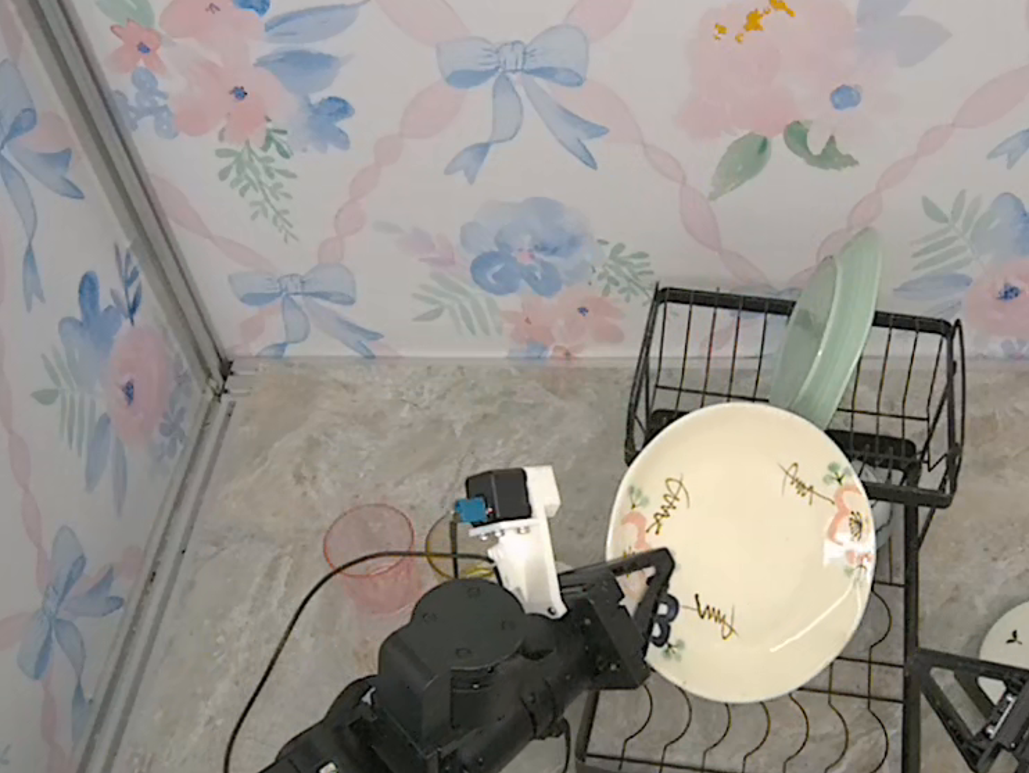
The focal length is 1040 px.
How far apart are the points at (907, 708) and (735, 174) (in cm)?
56.1
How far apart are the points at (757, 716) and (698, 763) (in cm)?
7.6
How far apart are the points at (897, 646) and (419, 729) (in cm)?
59.2
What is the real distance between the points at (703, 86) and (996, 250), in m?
0.389
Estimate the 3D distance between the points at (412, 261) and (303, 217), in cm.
12.2
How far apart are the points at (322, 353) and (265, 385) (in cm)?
8.0
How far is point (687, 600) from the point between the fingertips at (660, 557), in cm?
3.4
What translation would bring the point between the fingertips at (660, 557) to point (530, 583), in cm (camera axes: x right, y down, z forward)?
-7.7, 0.9, -8.0
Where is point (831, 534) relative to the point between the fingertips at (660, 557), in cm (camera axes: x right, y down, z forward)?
11.9, -1.3, 3.6
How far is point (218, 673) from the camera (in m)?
0.976
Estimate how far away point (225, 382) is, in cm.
123.8
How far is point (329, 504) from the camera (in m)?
1.097
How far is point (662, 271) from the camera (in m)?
1.173
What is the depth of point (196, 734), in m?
0.935
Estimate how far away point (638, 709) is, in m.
0.944
